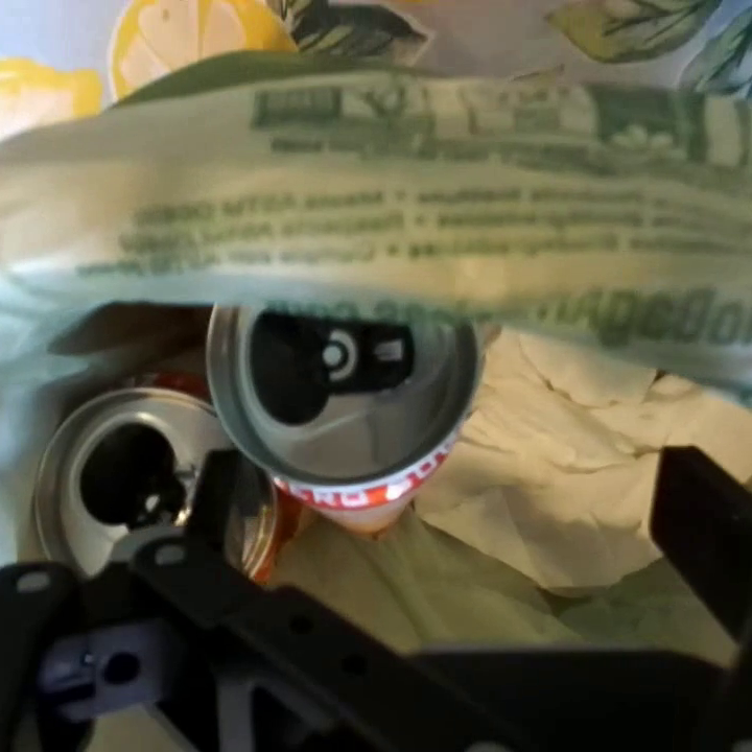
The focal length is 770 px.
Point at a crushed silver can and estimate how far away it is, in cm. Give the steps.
Pixel: (339, 393)
Edge pixels: (218, 413), (458, 431)
Size in the image = sqrt((458 - 218)^2 + (431 - 413)^2) = 241 px
True size: about 4.4 cm
Depth = focal length * true size / size in the image = 770 * 4.4 / 241 = 14.1 cm
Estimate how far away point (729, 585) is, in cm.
13.2
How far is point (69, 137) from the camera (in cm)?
9.7
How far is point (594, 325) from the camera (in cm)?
9.0
